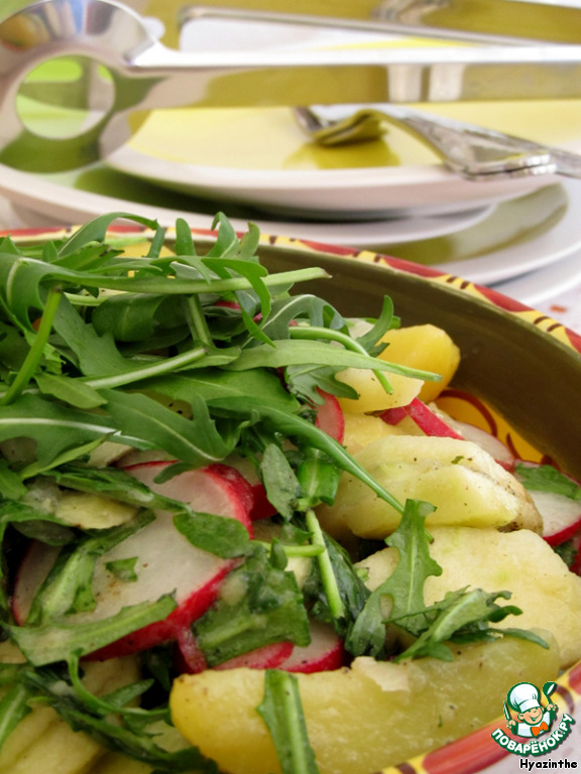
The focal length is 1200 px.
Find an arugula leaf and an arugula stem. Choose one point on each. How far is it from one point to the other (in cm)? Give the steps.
Arugula leaf: pixel (86, 633), depth ≈ 22.1 cm
Arugula stem: pixel (198, 284), depth ≈ 25.4 cm
Difference in the image plane ≈ 6.9 cm
Depth difference = 25.4 - 22.1 = 3.3 cm
Total distance = sqrt(difference in the image plane^2 + depth difference^2) = sqrt(6.9^2 + 3.3^2) = 7.6 cm
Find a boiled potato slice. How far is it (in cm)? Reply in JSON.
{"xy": [433, 484], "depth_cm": 25.6}
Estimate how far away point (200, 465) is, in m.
0.236
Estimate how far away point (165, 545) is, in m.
0.234
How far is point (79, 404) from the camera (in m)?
0.230
